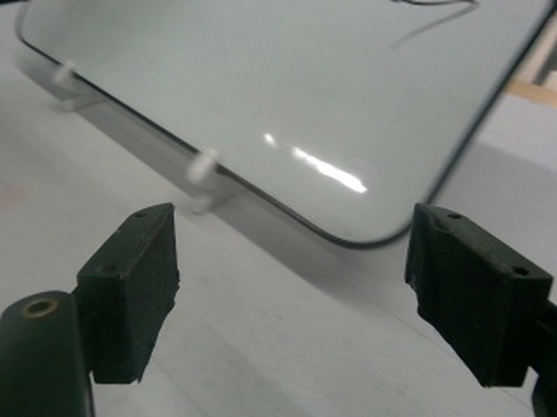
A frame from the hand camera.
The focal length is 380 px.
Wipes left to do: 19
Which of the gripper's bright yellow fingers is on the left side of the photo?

Neither is yellow; the left one is black.

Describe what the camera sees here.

A large, pale, glossy panel with rounded corners and a dark edge sits at a slant in front of a plain whitish surface. Small white pieces stick out along its edge, and the gripper's two fingers show at the bottom left and right. The picture is somewhat blurry.

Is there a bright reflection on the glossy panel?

Yes, there is.

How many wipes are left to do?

There are 19 wipes left to do.

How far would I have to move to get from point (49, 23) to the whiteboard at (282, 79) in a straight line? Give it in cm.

roughly 24.6 cm

